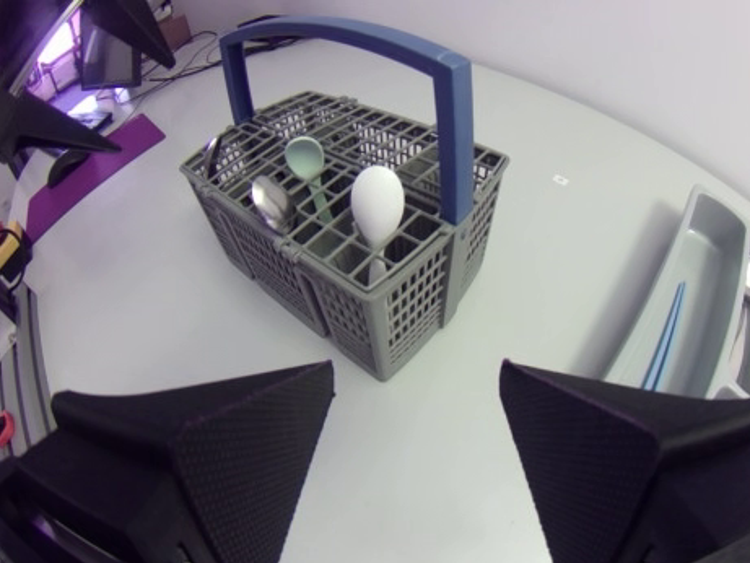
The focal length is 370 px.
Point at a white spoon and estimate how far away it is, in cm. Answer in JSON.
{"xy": [376, 205], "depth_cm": 18.0}
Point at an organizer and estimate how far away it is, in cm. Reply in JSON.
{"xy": [710, 220], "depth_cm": 34.7}
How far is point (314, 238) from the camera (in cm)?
19.4
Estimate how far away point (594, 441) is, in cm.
6.1
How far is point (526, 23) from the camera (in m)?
0.55
